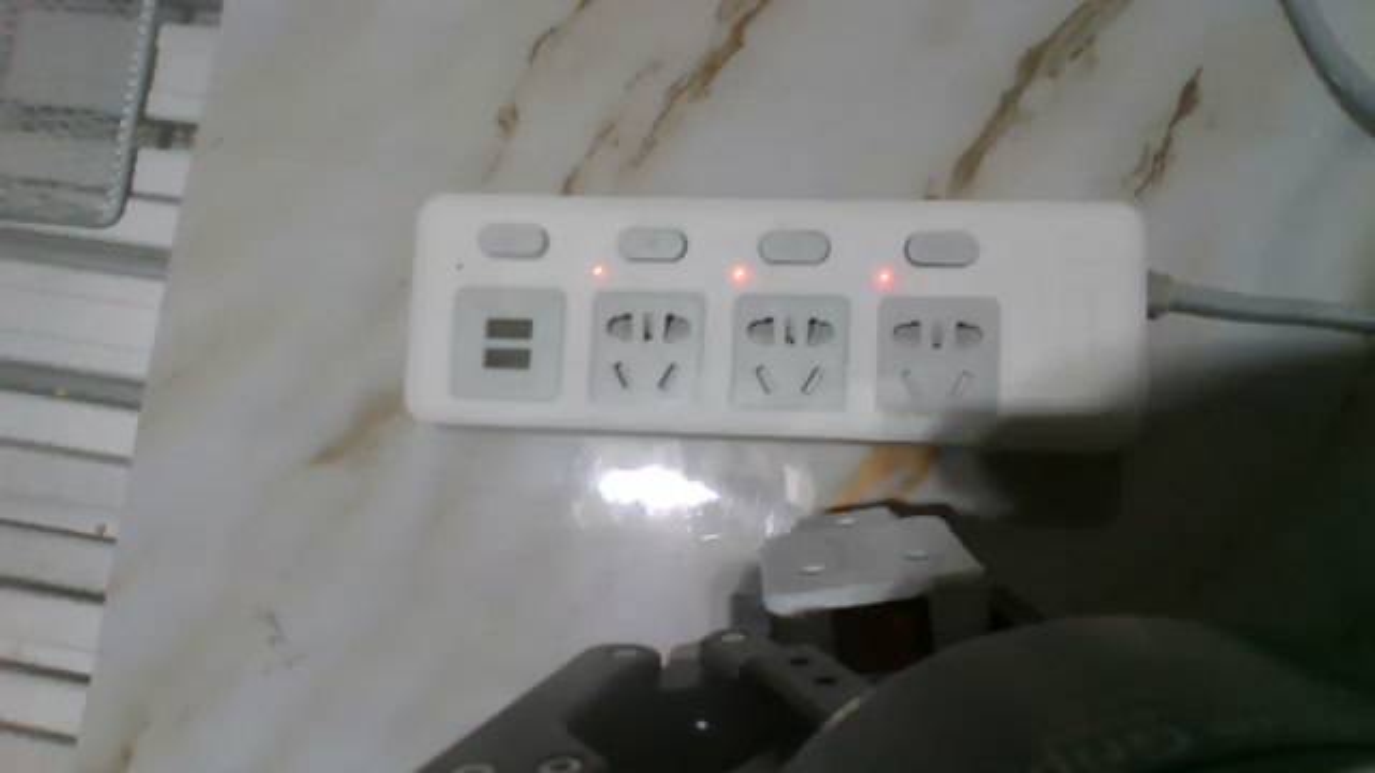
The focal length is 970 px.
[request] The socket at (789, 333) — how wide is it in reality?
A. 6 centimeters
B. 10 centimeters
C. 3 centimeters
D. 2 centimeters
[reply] C. 3 centimeters
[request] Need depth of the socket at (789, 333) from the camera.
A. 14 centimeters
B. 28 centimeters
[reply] B. 28 centimeters
